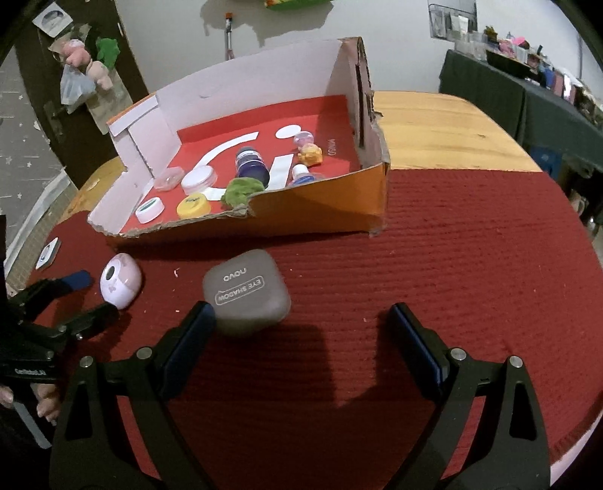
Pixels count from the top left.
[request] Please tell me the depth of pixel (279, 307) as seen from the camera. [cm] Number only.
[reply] 11.6
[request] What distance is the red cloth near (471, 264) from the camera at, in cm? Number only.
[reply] 12.1
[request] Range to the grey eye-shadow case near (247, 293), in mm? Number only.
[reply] 121
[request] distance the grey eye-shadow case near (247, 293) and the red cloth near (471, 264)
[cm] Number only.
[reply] 14.1
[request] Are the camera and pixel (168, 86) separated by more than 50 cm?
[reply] no
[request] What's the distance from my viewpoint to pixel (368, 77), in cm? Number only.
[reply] 12.8
